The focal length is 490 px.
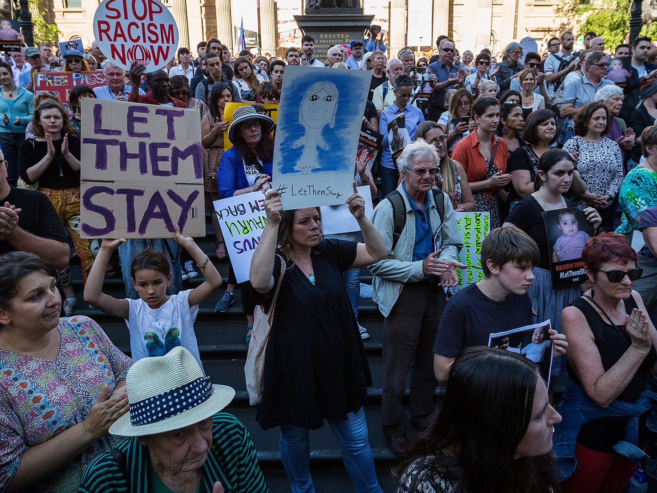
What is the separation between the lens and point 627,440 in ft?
8.66

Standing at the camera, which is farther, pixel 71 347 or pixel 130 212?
pixel 130 212

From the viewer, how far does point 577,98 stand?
6.33 metres

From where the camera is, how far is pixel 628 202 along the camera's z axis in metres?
3.85

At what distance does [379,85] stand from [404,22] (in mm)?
25229

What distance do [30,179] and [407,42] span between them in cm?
2966

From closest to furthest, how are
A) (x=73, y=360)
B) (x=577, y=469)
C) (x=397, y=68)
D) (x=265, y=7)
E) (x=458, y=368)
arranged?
(x=458, y=368) → (x=73, y=360) → (x=577, y=469) → (x=397, y=68) → (x=265, y=7)

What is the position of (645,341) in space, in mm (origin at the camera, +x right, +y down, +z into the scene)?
(1533, 455, 2374)

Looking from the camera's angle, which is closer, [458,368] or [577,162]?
[458,368]

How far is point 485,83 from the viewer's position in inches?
283

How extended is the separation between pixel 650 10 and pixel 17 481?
23.8 metres

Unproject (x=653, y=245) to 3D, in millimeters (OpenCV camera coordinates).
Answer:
(2238, -15, 3326)

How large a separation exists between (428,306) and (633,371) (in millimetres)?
1306

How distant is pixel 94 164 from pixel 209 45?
7.66m

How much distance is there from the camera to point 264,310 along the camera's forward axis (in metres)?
2.70

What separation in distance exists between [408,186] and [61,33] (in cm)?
3974

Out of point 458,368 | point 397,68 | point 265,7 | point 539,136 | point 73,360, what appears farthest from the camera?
point 265,7

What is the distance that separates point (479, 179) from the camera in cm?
464

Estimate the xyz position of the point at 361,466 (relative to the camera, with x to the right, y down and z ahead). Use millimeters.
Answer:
(201, 1300, 3030)

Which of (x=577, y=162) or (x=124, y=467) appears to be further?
(x=577, y=162)

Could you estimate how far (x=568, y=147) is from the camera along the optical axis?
463 cm

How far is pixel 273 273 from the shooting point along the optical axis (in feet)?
8.58

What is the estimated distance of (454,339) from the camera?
2.71 m
